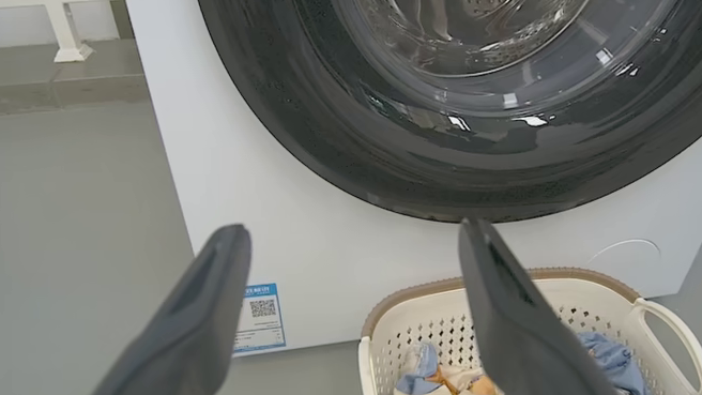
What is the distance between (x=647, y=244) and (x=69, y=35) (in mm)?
1156

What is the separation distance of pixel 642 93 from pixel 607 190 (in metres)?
0.091

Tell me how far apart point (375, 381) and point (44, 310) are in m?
0.477

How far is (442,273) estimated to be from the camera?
0.576 m

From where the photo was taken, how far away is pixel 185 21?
37.8 cm

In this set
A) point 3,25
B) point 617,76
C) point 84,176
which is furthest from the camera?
point 3,25

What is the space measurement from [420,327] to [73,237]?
0.557 metres

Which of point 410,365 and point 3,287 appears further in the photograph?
point 3,287

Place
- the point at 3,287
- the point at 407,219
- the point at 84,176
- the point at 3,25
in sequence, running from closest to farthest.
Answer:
1. the point at 407,219
2. the point at 3,287
3. the point at 84,176
4. the point at 3,25

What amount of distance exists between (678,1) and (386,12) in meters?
0.240

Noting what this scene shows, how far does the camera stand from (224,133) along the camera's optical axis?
43.3 cm

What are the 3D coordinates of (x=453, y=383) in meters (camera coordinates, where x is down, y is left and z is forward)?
(0.193, -0.106, 0.567)

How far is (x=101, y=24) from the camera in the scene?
1.161 m

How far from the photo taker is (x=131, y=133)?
105.2 cm

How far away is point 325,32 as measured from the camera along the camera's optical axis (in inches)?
15.62

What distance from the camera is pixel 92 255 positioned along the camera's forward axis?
783 millimetres

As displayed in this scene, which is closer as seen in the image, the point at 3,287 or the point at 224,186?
the point at 224,186

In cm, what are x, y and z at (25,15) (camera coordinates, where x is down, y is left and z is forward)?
(-41.0, 73.7, 117.5)

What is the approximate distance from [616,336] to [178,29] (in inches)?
19.27

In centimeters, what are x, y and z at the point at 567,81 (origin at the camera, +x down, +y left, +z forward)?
(-10.4, -19.6, 46.5)

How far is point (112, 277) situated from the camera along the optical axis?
0.747 metres

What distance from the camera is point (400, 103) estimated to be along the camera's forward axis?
1.449 feet

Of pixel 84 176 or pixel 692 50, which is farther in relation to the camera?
pixel 84 176
